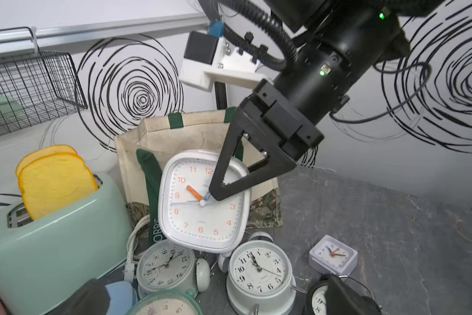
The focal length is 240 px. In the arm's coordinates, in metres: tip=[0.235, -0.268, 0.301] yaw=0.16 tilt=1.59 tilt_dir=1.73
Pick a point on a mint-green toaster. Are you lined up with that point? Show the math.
Mint-green toaster: at (36, 260)
Spot straight below the gripper: below the image
Gap right in the image ≈ -0.310 m
Gap up in the image ≈ 0.209 m
Image right, in the arm's axes = (cos(yaw), sin(yaw)) = (cos(0.16), sin(0.16)) = (0.987, 0.159)
Image up, in the arm's axes = (-sin(yaw), cos(yaw)) = (-0.159, 0.987)
Move = gap right * image right + gap up * image up = -0.310 * (0.987, 0.159) + 0.209 * (-0.159, 0.987) = (-0.339, 0.157) m
Goal = tip + move = (0.235, -0.268) + (-0.339, 0.157) = (-0.104, -0.111) m
Distance to move = sqrt((-0.339)^2 + 0.157^2) = 0.374 m
Lined up (within 0.02 m)? 0.374 >= 0.02, so no
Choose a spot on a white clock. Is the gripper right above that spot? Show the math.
White clock: at (169, 267)
Spot straight below the gripper: below the image
Gap right in the image ≈ -0.115 m
Gap up in the image ≈ 0.235 m
Image right, in the arm's axes = (cos(yaw), sin(yaw)) = (cos(0.16), sin(0.16)) = (0.987, 0.159)
Image up, in the arm's axes = (-sin(yaw), cos(yaw)) = (-0.159, 0.987)
Move = gap right * image right + gap up * image up = -0.115 * (0.987, 0.159) + 0.235 * (-0.159, 0.987) = (-0.151, 0.214) m
Goal = tip + move = (0.235, -0.268) + (-0.151, 0.214) = (0.084, -0.054) m
Distance to move = sqrt((-0.151)^2 + 0.214^2) = 0.262 m
Lined up (within 0.02 m)? 0.262 >= 0.02, so no
